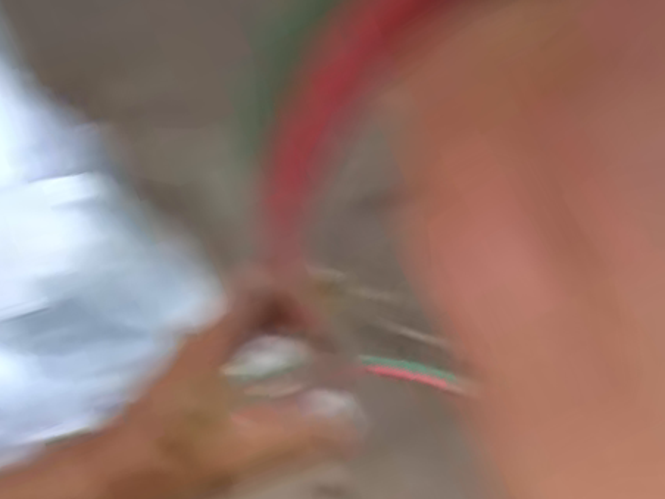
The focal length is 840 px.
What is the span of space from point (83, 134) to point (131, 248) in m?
0.290

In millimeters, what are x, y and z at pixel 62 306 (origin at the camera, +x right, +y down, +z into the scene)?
(-406, 87, 1246)

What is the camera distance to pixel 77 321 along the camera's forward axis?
4.071ft

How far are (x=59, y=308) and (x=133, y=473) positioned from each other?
94.1 cm

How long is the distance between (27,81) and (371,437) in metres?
0.863

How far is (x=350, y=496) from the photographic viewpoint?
4.335 ft

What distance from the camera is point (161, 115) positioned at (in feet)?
5.399

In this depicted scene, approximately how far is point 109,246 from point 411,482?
580 millimetres

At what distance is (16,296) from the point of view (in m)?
1.283

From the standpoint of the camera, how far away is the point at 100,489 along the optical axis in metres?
0.366

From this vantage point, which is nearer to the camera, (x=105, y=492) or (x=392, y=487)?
(x=105, y=492)

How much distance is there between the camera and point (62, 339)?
1.237m

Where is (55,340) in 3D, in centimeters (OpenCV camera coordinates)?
(-41.4, 13.6, 123.8)

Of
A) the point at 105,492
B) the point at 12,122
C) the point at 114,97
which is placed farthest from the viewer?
the point at 114,97

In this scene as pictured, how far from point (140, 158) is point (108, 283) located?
485mm

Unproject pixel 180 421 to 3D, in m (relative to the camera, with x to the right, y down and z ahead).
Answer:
(-0.067, 0.075, 0.367)

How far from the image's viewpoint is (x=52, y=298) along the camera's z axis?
1255mm

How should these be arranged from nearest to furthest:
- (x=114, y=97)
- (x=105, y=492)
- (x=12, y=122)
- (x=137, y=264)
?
(x=105, y=492) → (x=137, y=264) → (x=12, y=122) → (x=114, y=97)

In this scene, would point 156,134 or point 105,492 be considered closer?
point 105,492

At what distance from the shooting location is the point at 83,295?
1.244m

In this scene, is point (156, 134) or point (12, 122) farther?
point (156, 134)

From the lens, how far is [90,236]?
1278mm

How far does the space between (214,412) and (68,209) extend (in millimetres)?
1015
